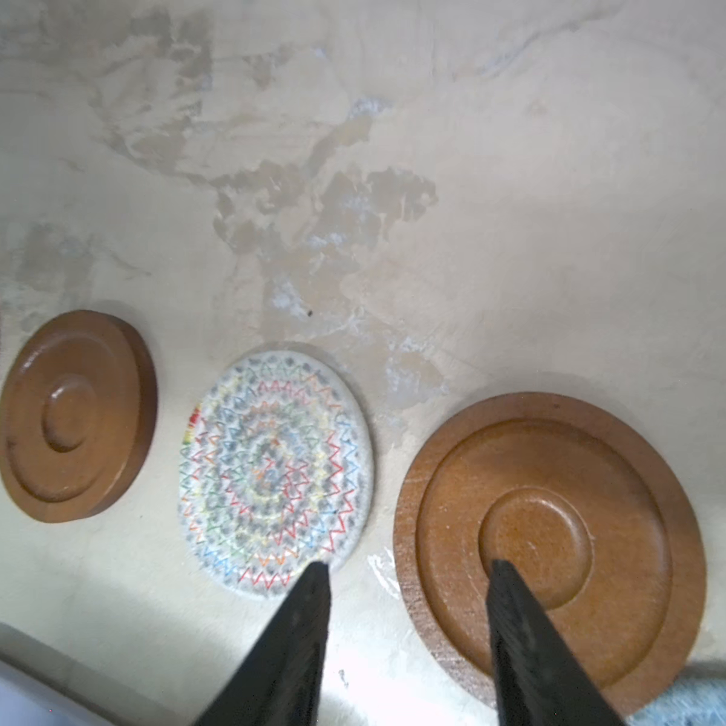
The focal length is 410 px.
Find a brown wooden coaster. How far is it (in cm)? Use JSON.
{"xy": [535, 485], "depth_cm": 15.8}
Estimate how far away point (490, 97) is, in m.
0.196
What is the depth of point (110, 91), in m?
0.275
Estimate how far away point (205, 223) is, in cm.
23.5
